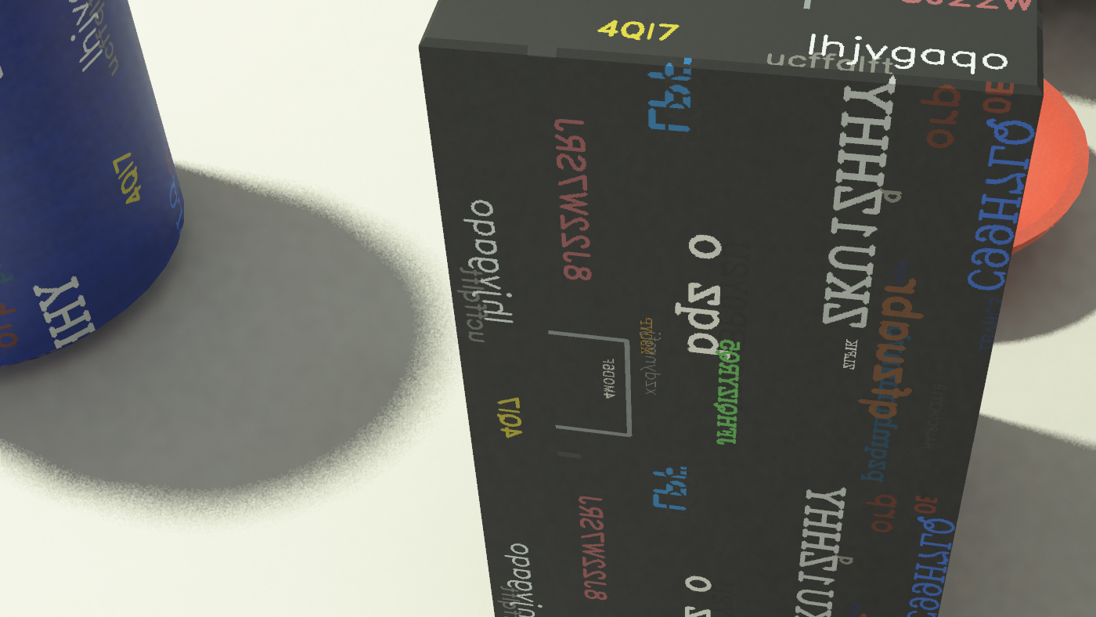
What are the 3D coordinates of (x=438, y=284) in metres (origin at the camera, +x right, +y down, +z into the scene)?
(-0.024, -0.005, 0.354)

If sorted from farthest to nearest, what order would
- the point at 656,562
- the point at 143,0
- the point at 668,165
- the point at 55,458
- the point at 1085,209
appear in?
the point at 143,0 > the point at 1085,209 > the point at 55,458 > the point at 656,562 > the point at 668,165

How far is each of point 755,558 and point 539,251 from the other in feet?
0.225

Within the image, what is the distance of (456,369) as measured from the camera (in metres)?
0.336

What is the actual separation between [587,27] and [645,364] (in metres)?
0.053

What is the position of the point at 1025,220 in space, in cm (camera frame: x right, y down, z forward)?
(10.1, -1.9, 34.5)

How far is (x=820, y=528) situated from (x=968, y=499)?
7.1 centimetres

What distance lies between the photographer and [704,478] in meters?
0.243

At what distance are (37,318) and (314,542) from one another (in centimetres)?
7.7

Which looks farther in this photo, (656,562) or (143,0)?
(143,0)

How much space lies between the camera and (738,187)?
20.1cm

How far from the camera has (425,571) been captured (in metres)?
0.301

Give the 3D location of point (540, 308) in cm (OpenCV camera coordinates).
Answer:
(-0.1, 0.0, 22.4)

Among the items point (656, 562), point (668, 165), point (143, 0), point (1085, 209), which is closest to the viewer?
point (668, 165)

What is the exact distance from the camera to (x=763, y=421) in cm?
23.1

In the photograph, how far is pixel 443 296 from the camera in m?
0.351

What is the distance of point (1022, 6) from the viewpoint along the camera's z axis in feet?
0.635

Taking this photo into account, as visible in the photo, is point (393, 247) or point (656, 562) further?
point (393, 247)

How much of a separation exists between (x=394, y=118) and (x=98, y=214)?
0.298 feet

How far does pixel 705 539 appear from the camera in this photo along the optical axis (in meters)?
0.253

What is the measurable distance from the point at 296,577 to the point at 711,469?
0.096m

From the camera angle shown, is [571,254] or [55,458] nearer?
[571,254]

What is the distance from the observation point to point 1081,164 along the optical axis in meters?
0.343
